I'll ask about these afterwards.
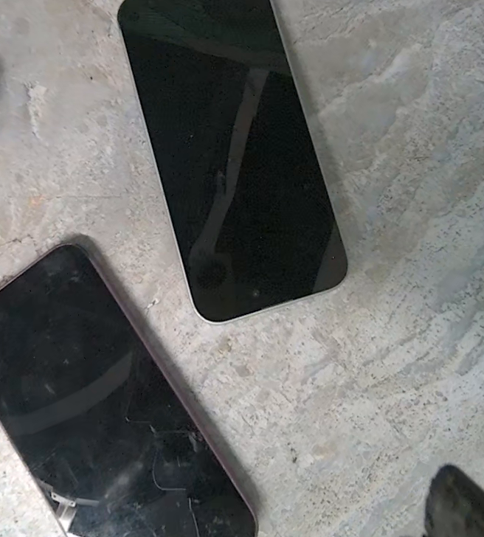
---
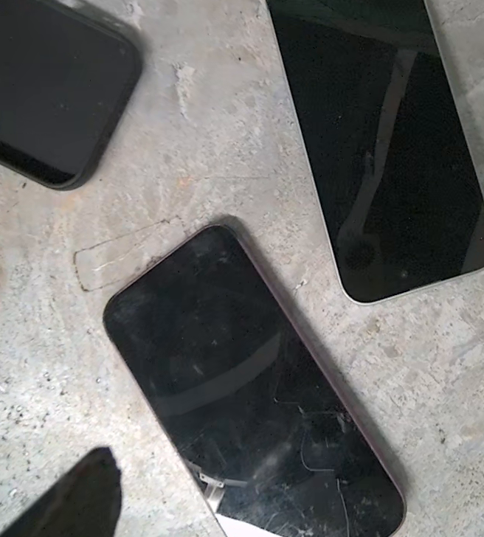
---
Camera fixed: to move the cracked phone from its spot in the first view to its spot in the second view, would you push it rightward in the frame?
yes
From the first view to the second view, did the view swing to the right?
no
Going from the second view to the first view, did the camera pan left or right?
right
